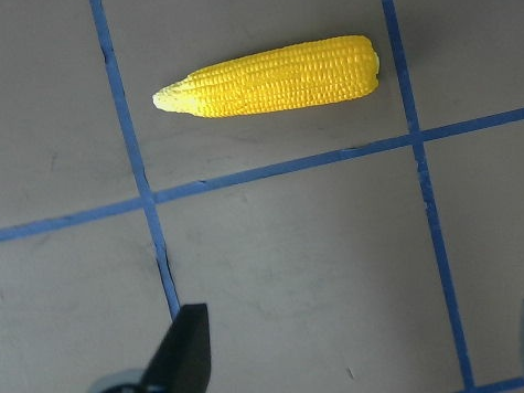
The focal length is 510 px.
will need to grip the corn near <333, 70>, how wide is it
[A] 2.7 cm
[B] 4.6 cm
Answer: [B]
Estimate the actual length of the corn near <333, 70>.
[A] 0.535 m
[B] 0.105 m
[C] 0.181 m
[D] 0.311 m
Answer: [C]
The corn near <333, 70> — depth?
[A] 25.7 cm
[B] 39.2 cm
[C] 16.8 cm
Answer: [B]
